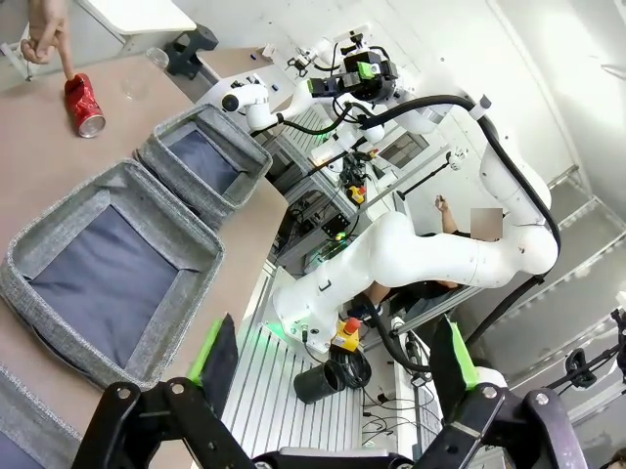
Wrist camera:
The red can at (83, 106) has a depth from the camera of 481 millimeters.
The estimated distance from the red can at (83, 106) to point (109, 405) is 587 millimeters.
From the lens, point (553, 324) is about 2425 millimeters away.
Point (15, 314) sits 291 millimeters from the camera.
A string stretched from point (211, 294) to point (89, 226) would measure 234 millimeters.
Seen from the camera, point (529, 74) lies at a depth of 2817 millimeters.
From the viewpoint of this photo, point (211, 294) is 579 millimeters away.
